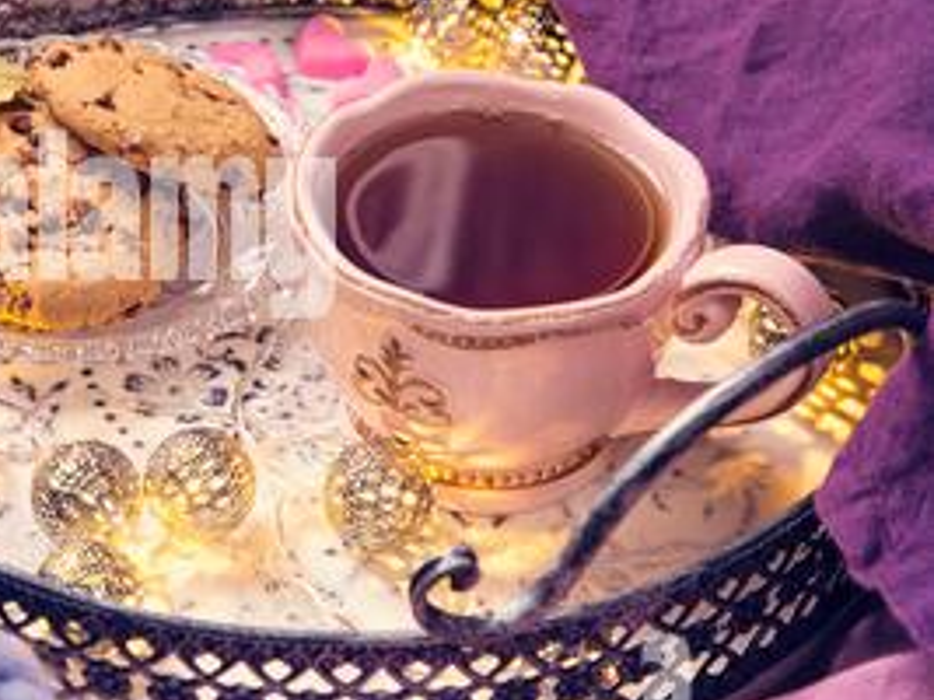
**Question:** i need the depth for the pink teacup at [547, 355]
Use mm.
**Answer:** 814 millimetres

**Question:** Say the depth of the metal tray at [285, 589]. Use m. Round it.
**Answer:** 0.84 metres

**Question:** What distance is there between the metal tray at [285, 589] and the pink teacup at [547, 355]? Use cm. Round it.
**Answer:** 9 centimetres

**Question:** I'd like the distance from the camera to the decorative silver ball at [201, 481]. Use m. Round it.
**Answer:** 0.84 metres

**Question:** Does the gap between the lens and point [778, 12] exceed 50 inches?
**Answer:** no

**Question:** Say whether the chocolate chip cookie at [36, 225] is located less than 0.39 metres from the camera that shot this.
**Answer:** no

